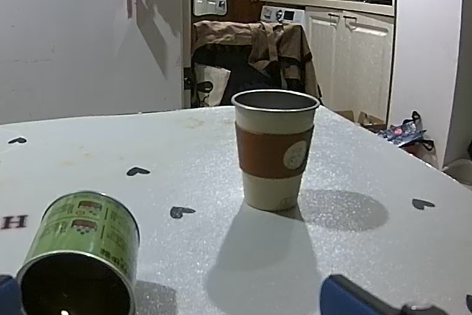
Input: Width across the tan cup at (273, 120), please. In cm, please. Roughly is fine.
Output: 7 cm.
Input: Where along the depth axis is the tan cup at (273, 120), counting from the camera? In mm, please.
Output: 402 mm.
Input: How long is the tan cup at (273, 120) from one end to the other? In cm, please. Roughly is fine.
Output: 12 cm.
